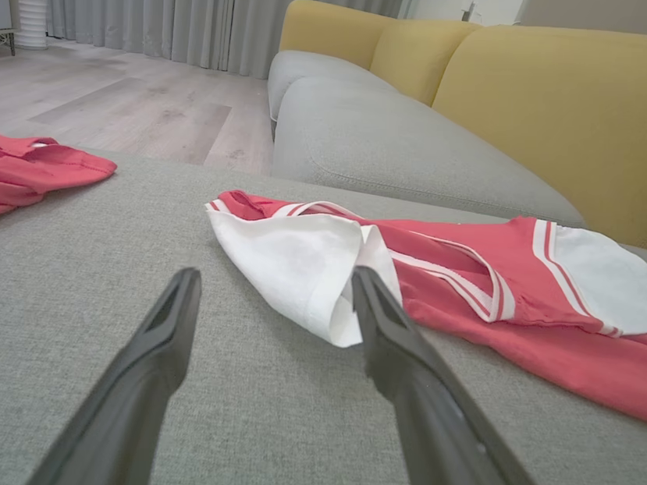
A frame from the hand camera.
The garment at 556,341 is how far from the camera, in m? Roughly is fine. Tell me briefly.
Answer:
The garment at 556,341 sits 0.3 m from the camera.
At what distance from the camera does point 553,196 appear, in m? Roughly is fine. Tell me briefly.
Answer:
Relative to the camera, point 553,196 sits at a depth of 0.8 m.
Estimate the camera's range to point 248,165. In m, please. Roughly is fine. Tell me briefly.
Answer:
From the viewpoint of this photo, point 248,165 is 1.5 m away.
